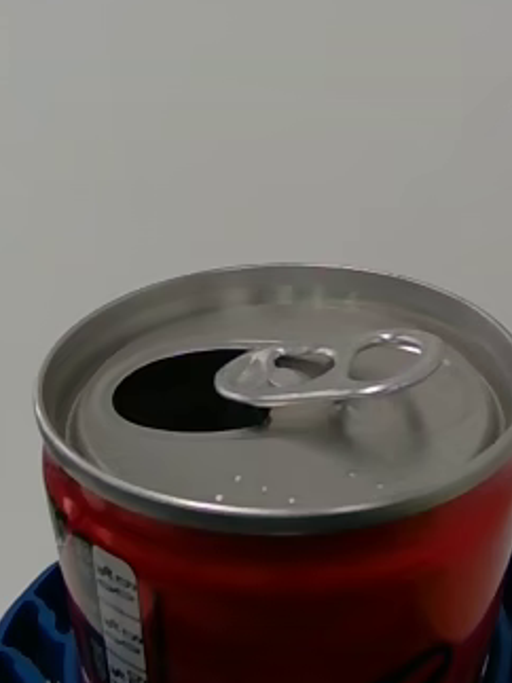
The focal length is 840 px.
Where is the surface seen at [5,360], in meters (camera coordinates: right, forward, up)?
(-0.158, 0.534, -0.011)

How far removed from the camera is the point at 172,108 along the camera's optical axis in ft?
1.233

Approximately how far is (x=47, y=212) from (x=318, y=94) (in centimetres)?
20.3

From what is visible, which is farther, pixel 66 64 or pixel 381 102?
pixel 66 64

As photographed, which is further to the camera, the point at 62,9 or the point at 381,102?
the point at 62,9

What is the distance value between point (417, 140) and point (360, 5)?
5.5cm

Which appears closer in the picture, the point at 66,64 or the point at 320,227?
the point at 320,227

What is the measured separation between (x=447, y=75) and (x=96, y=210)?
8.44 inches

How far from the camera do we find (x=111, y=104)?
1.327ft

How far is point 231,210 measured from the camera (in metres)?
0.366

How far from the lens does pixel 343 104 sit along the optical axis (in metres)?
0.312

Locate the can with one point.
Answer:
(280,595)

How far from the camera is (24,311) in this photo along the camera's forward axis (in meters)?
0.504

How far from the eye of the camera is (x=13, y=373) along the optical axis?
52.9 centimetres

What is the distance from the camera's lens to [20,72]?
0.450 m

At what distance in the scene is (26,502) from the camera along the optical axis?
0.559 m

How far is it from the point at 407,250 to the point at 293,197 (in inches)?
2.26

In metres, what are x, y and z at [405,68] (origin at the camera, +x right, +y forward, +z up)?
(0.053, 0.291, 0.098)
